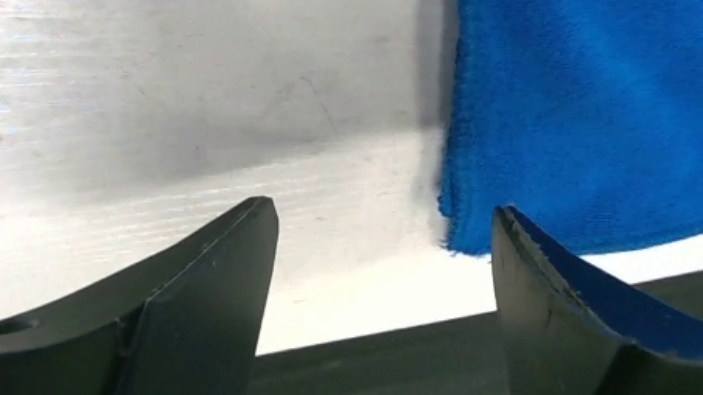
Question: am I lined up on the towel at pixel (678, 52) to within 4.8 cm
Format: JSON
Answer: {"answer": false}

Question: What's the approach-axis offset to the towel at pixel (678, 52) from the fingertips? I need it in centimeters. Format: JSON
Answer: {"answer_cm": 5.5}

